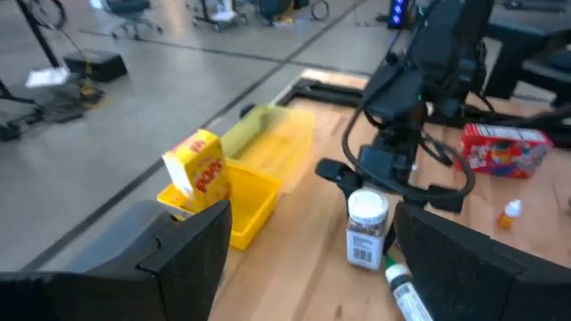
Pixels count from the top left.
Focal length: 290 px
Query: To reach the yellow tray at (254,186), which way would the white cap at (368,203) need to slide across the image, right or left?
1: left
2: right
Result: 1
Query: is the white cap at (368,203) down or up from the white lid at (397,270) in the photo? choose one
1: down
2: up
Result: 2
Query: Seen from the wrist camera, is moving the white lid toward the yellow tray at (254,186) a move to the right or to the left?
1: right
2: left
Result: 2
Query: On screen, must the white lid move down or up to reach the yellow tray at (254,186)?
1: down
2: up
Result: 2
